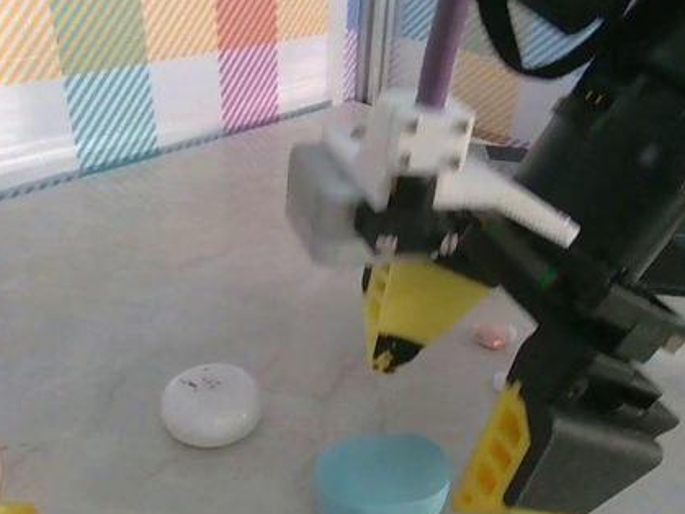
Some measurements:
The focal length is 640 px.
between the spot at pixel 568,149 and the spot at pixel 213,174 which is further from camera
=> spot at pixel 213,174
I need to know if the spot at pixel 486,406 is closer than 20 centimeters to the camera.
=> nope
What's the camera's distance to the spot at pixel 185,349, in cm? Leave out the unit.
=> 37.2
What's the z-distance of the spot at pixel 280,441 from the camera, in cm? Leave out the unit.
=> 31.2
How much distance separates the camera from the spot at pixel 169,157, in cm? Leave out the unit.
=> 63.3
